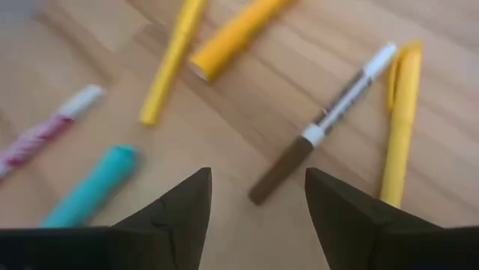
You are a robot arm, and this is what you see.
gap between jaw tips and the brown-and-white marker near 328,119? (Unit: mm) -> 68 millimetres
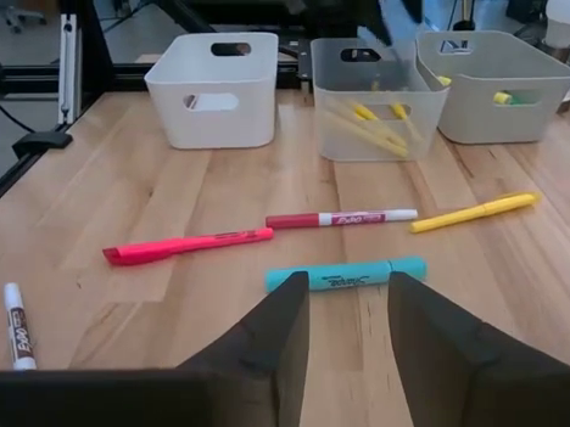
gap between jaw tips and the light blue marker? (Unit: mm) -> 180 millimetres
